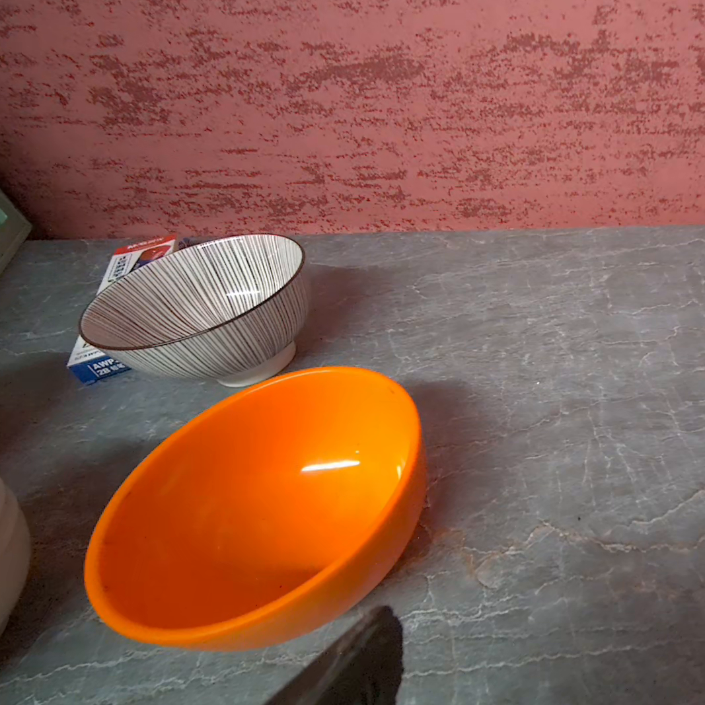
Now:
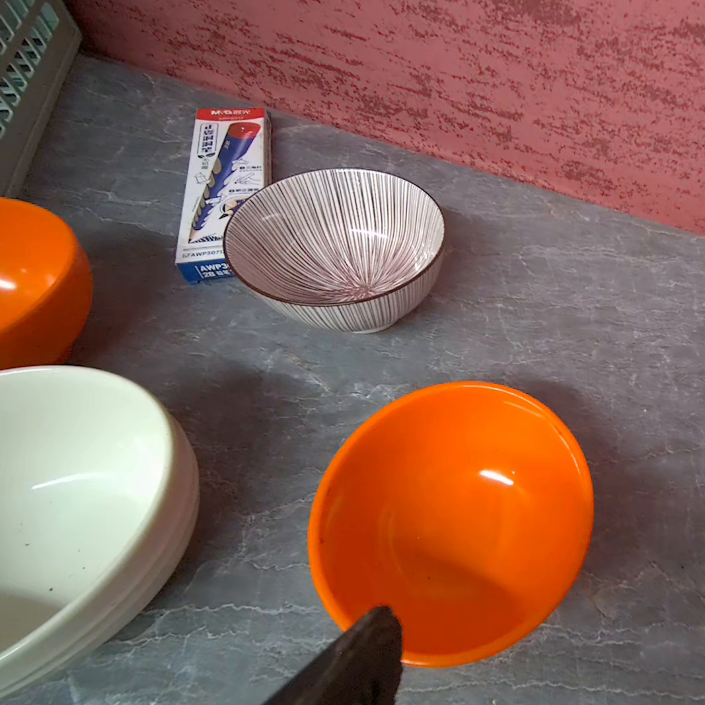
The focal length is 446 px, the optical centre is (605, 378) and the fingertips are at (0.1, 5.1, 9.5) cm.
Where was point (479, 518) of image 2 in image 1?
[310, 510]
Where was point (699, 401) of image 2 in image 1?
[597, 361]
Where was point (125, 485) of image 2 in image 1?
out of view
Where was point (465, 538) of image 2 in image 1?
[295, 536]
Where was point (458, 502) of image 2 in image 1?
[288, 500]
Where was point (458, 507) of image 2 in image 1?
[288, 505]
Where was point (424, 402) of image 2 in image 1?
[246, 401]
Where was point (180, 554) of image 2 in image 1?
[0, 624]
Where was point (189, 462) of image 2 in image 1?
[11, 526]
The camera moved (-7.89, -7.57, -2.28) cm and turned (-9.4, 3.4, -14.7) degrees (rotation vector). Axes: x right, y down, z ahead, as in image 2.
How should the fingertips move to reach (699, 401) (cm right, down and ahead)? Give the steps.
Same point in image 1: (597, 361)
Lens distortion: small
With the camera's turn undone = (597, 361) rotated by (9.4, -3.4, 14.7) degrees = (584, 282)
Shift in y = 282 - 401 = -119 px
Pixels from centre = 282 - 378 = -96 px
Depth = (focal length * move down - pixels from centre * move ahead) / shift = (446 * (-7.57) - (-96) * (-2.28)) / (-119) = (-3376.22 - 218.88) / (-119) = -3595.1 / (-119) = 30.2 cm
Right of the camera = (x - centre x) * depth / focal length = (699 - 605) * 30.2 / 446 = 6.4 cm
Down from the camera = (y - centre y) * depth / focal length = (401 - 378) * 30.2 / 446 = 1.6 cm
From the fingertips = (right, down, depth) - fingertips = (6.4, 1.6, 30.2) - (0.1, 5.1, 9.5) = (6.3, -3.5, 20.7) cm
Between the fingers? no
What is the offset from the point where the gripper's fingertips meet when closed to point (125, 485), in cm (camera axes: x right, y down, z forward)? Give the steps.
Same point in image 1: out of view, so can't triangulate
Estimated depth ≈ 20.6 cm
Right of the camera ≈ -22.3 cm
Down from the camera ≈ 4.7 cm
From the fingertips = (right, down, depth) - fingertips = (-22.3, 4.7, 20.6) - (0.1, 5.1, 9.5) = (-22.4, -0.4, 11.1) cm
Between the fingers? no
